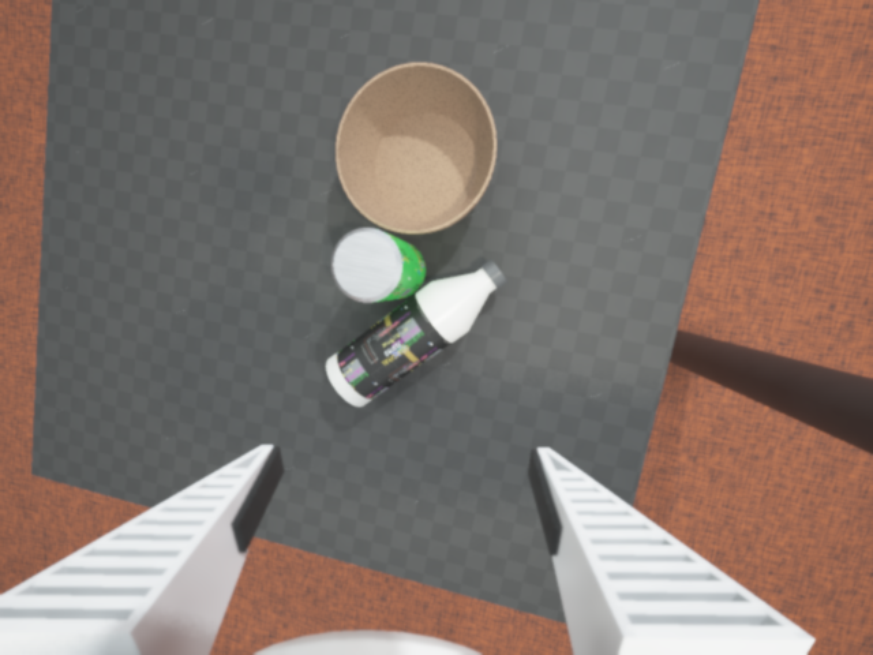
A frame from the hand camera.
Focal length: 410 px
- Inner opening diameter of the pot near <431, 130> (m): 0.155 metres
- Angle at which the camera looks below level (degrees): 79 deg
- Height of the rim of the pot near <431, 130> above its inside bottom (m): 0.061 metres
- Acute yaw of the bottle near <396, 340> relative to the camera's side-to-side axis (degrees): 36 deg
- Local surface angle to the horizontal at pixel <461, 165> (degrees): 0 deg
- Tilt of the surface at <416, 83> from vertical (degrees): 15 deg
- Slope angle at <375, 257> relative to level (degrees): 0 deg
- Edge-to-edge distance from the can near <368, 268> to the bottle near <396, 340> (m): 0.005 metres
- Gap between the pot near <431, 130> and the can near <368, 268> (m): 0.006 metres
